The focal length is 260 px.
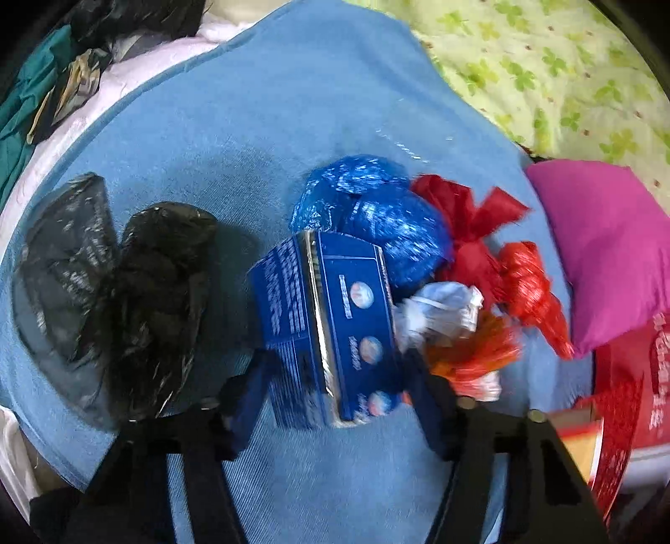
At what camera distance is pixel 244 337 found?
0.454ft

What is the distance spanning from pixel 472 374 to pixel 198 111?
293 mm

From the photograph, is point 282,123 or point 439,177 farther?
point 282,123

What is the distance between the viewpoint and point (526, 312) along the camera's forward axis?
18.2 cm

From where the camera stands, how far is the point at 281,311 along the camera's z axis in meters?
0.109

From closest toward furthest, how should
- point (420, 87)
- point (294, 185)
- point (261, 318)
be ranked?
point (261, 318), point (294, 185), point (420, 87)

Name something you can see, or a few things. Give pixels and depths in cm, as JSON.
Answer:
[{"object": "orange wrapper", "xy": [473, 347], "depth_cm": 10.8}, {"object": "black plastic bag", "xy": [126, 285], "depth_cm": 8.0}, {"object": "blue blanket", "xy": [235, 138], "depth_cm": 17.6}, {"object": "dark blue carton", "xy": [335, 301], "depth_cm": 10.1}, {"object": "crumpled blue plastic bag", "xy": [377, 218], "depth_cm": 13.6}]

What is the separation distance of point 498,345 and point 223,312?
149 millimetres

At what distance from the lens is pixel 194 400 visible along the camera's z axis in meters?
0.117

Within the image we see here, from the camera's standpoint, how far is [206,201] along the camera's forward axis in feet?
0.506

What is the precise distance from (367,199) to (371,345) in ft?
0.268

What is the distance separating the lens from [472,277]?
0.552 feet

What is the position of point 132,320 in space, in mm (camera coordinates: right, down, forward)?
(-80, 13, 78)

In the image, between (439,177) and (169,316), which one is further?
(439,177)

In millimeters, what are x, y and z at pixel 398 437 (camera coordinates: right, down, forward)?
(42, 100, 146)

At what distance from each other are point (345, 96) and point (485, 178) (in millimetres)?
205

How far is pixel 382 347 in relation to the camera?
0.346 ft

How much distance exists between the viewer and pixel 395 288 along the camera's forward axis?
0.493 feet
